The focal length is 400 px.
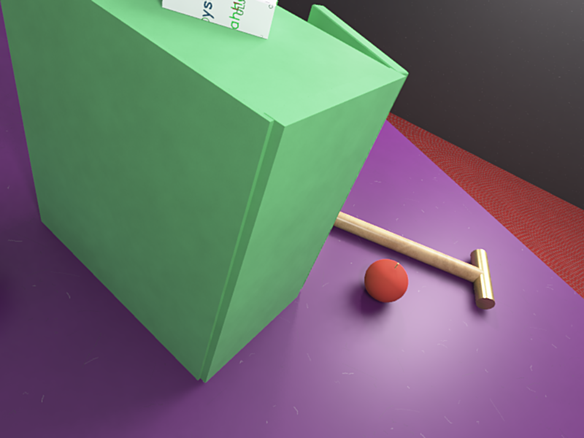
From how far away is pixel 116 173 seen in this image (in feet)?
1.109

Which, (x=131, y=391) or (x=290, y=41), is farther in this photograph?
(x=131, y=391)

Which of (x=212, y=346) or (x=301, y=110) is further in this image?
(x=212, y=346)

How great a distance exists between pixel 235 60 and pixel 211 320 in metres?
0.212

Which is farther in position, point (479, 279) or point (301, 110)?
point (479, 279)

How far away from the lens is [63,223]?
1.513ft

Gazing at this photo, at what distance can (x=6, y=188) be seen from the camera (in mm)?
525

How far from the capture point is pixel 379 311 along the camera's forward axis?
1.821 ft

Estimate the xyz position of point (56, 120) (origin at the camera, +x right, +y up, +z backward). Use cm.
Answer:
(-21.3, 9.0, -36.3)

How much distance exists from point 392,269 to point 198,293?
0.294 meters

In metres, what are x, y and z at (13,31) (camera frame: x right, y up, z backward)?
(-0.238, 0.160, -0.343)

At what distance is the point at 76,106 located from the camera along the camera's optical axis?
332 mm

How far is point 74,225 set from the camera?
17.52 inches

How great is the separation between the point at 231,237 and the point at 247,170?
59 mm

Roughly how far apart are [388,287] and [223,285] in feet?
0.949

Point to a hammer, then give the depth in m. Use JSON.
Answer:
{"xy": [428, 257], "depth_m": 0.638}

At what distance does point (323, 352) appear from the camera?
0.484 meters

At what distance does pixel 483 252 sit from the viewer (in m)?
0.678
